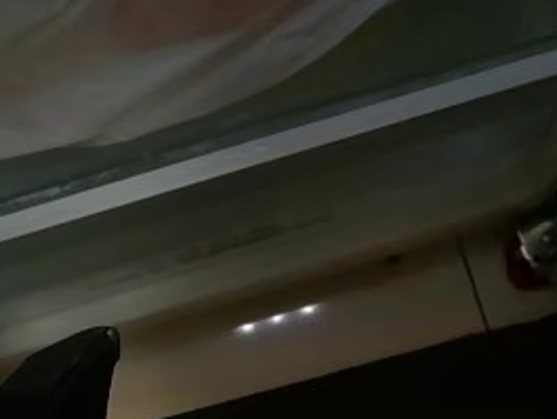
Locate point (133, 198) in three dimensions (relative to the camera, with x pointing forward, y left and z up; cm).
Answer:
(37.3, 6.4, 0.4)

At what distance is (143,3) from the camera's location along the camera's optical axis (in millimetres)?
316

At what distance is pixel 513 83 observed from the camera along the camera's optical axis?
37.4cm

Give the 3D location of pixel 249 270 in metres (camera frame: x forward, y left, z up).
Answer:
(0.608, 0.022, -0.044)

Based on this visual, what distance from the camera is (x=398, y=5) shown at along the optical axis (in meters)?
0.371

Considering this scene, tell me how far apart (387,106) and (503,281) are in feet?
1.188

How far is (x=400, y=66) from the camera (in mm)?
373

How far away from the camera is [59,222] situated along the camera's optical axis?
373mm

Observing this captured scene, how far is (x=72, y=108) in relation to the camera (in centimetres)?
34.4

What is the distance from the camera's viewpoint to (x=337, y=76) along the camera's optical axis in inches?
14.67

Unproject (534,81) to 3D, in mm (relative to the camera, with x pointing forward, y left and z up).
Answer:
(375, -114, 57)

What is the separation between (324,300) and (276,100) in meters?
0.350

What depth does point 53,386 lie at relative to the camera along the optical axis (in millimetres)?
90

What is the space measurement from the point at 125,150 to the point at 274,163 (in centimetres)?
6.7

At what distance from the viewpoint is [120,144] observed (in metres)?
0.373
